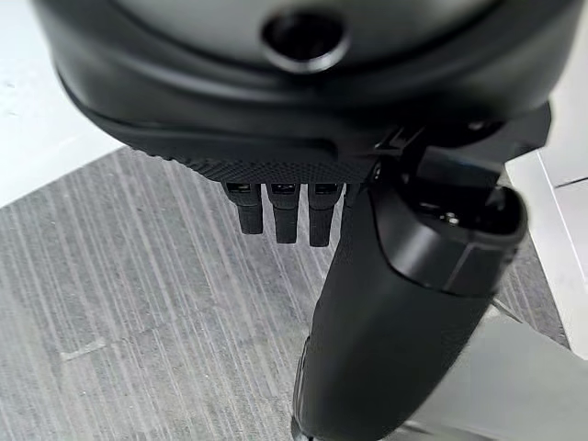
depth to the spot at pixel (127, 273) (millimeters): 615
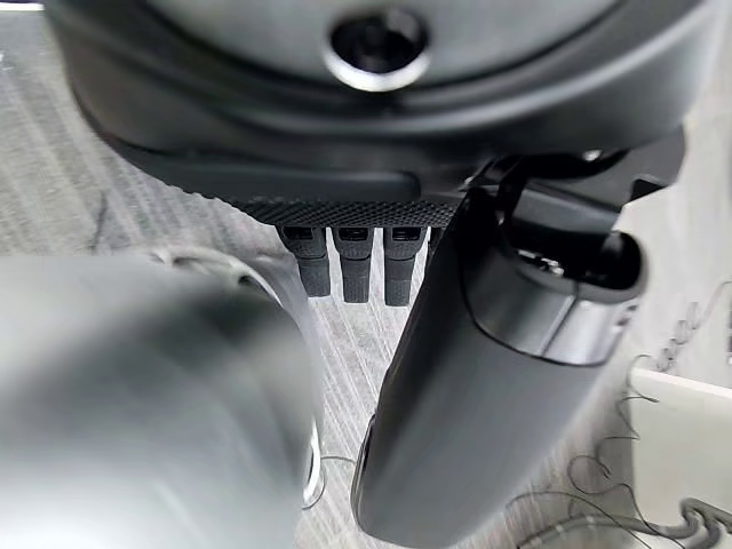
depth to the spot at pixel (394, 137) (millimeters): 52
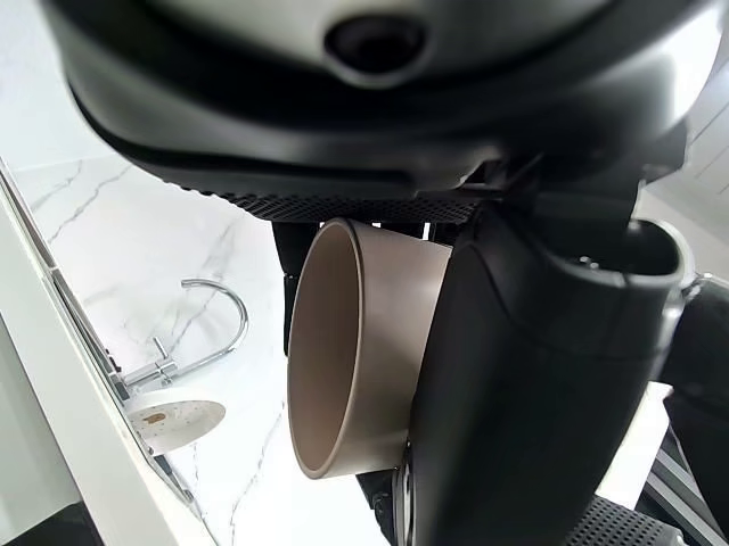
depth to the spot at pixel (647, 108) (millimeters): 49
